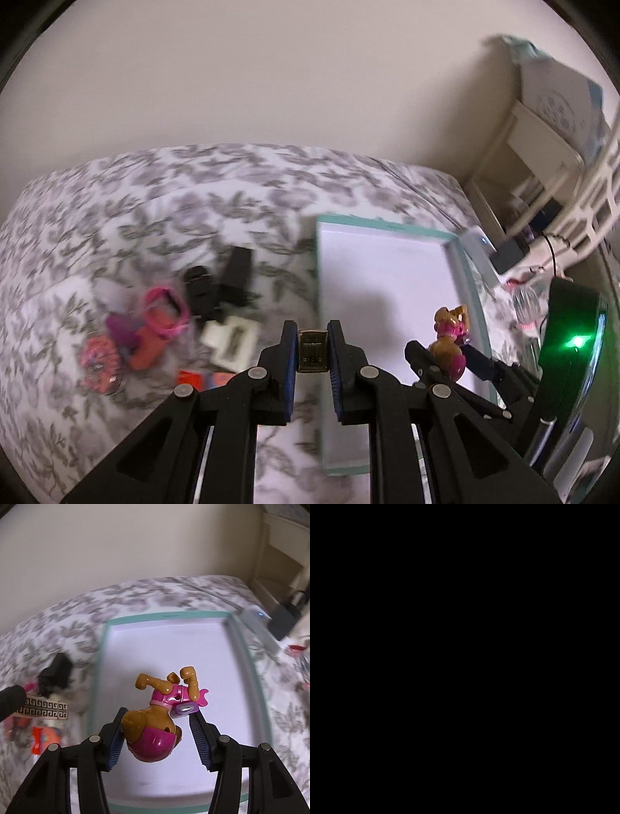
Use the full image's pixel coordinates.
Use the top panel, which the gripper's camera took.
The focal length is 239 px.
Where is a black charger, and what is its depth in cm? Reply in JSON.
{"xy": [238, 273], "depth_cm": 22.7}
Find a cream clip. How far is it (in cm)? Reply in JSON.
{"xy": [231, 341], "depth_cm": 20.7}
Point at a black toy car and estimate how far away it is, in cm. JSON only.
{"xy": [199, 289], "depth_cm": 22.7}
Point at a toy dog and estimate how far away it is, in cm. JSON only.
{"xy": [450, 341], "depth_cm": 15.9}
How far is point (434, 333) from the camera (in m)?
0.26
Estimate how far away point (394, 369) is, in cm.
23.3
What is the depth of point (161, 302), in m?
0.23
